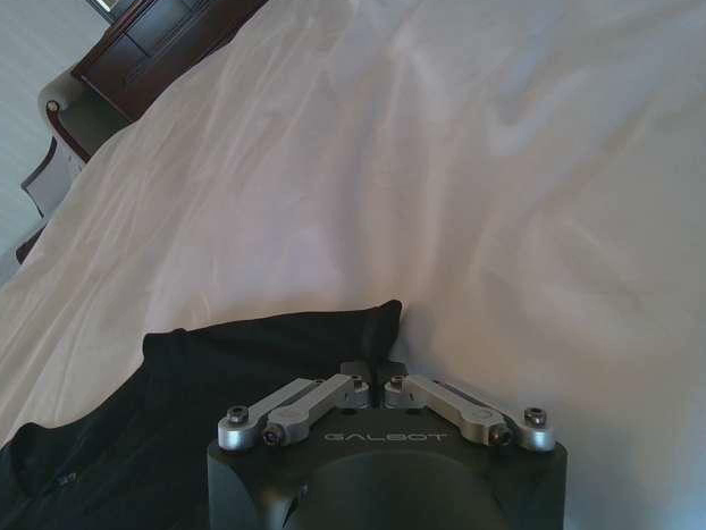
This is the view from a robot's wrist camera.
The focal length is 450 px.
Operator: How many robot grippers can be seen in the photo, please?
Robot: Just one
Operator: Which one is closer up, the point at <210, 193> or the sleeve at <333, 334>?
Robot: the sleeve at <333, 334>
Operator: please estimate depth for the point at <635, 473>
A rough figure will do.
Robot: 118 mm
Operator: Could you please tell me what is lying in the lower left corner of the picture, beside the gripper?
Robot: It is a black piece of clothing that looks like a shirt.
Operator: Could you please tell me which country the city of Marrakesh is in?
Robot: Marrakesh is in Morocco.
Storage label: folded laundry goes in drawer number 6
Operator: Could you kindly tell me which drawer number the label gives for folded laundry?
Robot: Drawer number 6
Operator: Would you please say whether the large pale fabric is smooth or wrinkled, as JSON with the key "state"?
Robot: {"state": "wrinkled"}
